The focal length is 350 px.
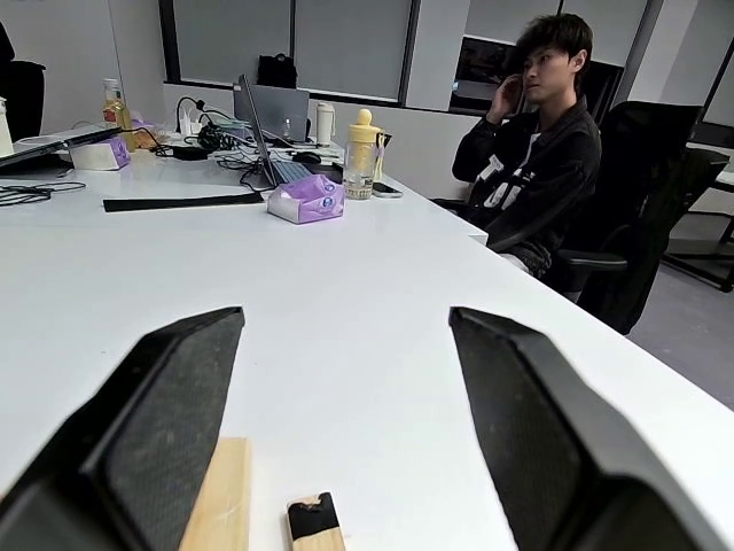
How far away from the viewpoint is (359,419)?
0.816ft

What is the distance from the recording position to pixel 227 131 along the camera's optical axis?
1229 millimetres

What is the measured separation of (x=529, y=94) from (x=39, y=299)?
3.710ft

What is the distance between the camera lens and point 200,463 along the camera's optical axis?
0.248 ft

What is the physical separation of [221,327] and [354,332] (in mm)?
256

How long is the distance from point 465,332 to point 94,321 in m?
0.350

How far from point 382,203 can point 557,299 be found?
461 mm

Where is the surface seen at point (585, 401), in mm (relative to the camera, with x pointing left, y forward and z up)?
(-38, 59, -18)

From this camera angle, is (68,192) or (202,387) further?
(68,192)

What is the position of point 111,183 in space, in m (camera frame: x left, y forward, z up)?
(0.520, 0.730, 0.235)

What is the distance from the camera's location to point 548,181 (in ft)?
3.065

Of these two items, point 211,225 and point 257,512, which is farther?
point 211,225

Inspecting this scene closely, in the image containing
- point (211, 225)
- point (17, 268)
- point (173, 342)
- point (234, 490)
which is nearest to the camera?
point (173, 342)

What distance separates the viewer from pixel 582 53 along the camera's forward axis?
0.915 m

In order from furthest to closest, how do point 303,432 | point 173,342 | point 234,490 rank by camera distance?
point 303,432 > point 234,490 > point 173,342

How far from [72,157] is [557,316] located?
0.992m

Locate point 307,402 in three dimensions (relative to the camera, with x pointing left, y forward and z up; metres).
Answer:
(0.039, 0.257, -0.079)

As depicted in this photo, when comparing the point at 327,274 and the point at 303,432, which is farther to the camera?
the point at 327,274

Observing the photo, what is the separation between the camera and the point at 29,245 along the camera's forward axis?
437 millimetres

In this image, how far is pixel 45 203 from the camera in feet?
1.889

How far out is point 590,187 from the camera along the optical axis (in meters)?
0.941

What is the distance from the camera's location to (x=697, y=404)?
29.0 cm

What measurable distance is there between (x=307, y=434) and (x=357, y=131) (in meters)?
0.682
